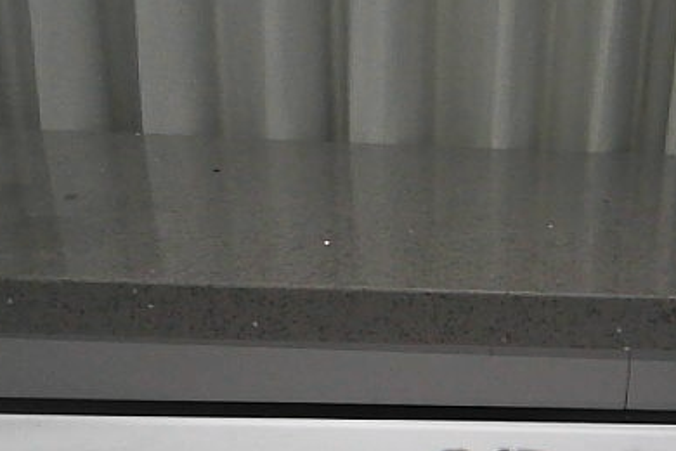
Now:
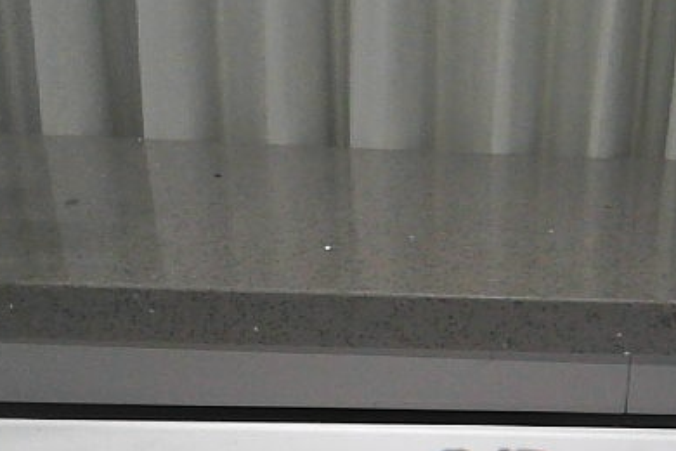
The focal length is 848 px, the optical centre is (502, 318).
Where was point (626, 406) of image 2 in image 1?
[626, 402]
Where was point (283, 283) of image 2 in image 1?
[282, 279]
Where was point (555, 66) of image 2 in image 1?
[555, 61]
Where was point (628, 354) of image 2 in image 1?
[628, 350]
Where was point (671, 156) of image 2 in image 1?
[671, 152]
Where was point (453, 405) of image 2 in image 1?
[452, 400]
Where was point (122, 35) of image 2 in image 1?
[120, 30]
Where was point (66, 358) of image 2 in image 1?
[65, 353]
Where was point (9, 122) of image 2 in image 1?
[8, 117]
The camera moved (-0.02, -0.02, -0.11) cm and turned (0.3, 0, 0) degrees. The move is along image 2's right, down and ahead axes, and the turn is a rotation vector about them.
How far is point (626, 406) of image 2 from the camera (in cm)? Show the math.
In image 1: (626, 402)
Lens distortion: small
Without the rotation = (626, 402) rotated by (-0.3, 0, 0) degrees = (626, 406)
Disparity in x = 626 - 626 = 0 px, too small to triangulate
Depth: about 60.8 cm
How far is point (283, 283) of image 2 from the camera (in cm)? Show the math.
In image 1: (282, 279)
Lens distortion: small
Without the rotation = (282, 279) rotated by (-0.3, 0, 0) degrees = (282, 283)
Disparity in x = 282 - 283 = -1 px, too small to triangulate
Depth: about 57.7 cm
